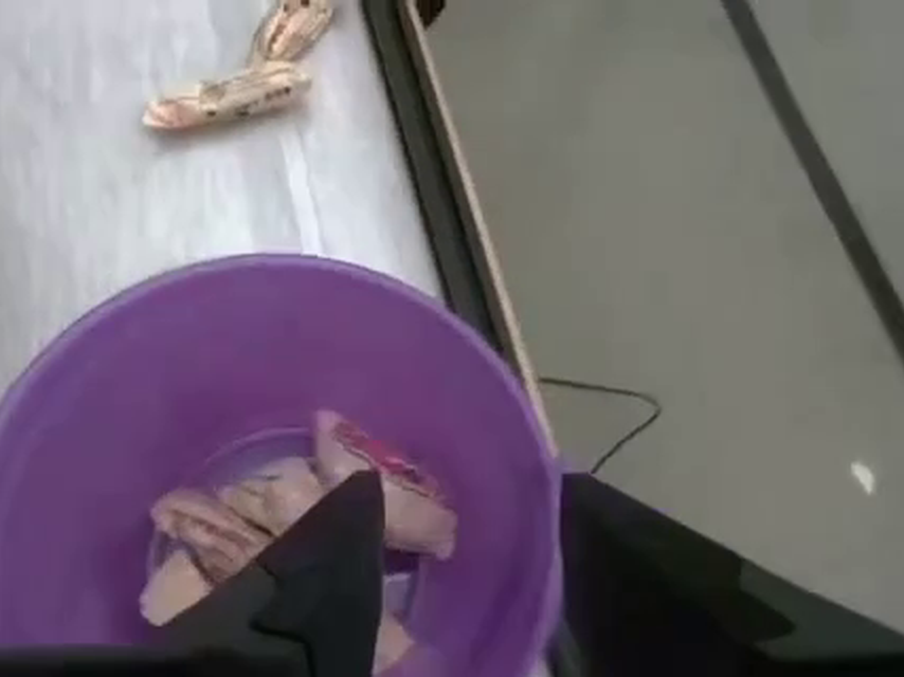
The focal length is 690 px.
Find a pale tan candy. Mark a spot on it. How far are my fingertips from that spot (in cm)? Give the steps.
Where the fingertips would meet: pixel (474, 502), depth ≈ 10.9 cm
Pale tan candy: pixel (263, 87), depth ≈ 33.6 cm
Forward = object depth − fingertip depth = 33.6 − 10.9 = 22.7 cm
Right of the fingertips ≈ -8.1 cm
Down from the fingertips ≈ -16.4 cm
Distance = √(forward² + right² + down²) = √(22.7² + (-8.1)² + (-16.4)²) = 29.2 cm
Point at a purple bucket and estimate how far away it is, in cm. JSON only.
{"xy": [248, 339], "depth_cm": 21.8}
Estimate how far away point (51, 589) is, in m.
0.192
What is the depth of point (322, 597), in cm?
6.6
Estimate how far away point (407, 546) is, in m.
0.247
